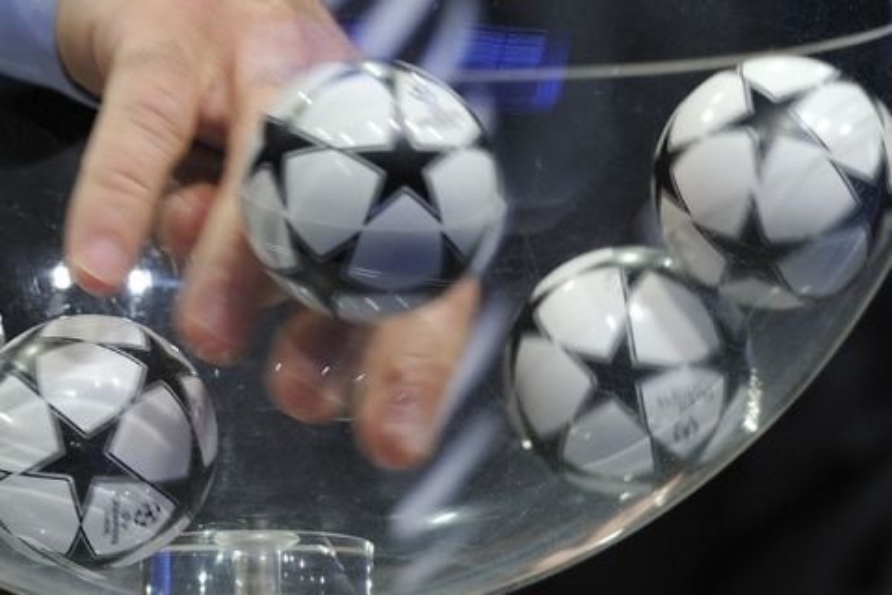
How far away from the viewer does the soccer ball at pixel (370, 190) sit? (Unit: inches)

About 25.5in

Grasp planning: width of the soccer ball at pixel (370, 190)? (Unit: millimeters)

About 75mm

